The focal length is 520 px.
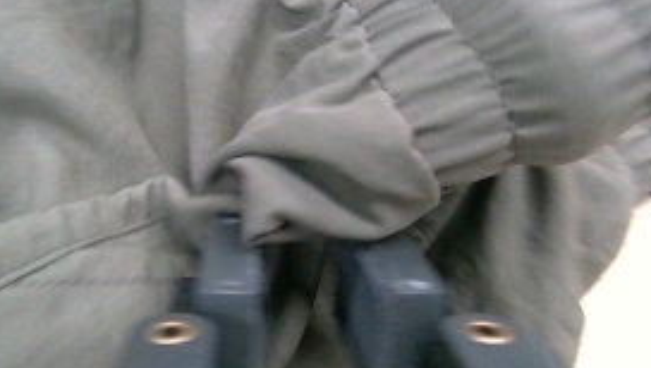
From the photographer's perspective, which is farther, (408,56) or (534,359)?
(408,56)

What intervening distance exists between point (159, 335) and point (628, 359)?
0.376ft

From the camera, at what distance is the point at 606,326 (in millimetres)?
133

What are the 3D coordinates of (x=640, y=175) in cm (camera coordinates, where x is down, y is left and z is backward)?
(-0.2, -8.0, -14.5)

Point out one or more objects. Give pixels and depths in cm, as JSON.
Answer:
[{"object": "elastic waistband", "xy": [467, 51], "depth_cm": 8.9}]

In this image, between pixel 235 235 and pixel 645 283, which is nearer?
pixel 235 235

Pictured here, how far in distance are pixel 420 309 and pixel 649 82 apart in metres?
0.046

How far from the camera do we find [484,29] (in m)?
0.087

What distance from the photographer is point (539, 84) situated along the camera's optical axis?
0.083m

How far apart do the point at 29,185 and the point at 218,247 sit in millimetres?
59

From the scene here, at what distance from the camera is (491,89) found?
0.087m

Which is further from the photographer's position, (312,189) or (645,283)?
(645,283)

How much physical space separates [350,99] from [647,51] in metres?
0.043

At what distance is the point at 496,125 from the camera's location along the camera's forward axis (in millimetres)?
87

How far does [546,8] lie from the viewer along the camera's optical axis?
0.269 feet

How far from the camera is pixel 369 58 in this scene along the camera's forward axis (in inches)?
3.62

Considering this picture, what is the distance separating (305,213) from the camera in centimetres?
9.1

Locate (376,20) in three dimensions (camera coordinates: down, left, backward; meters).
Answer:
(-0.028, -0.009, -0.095)
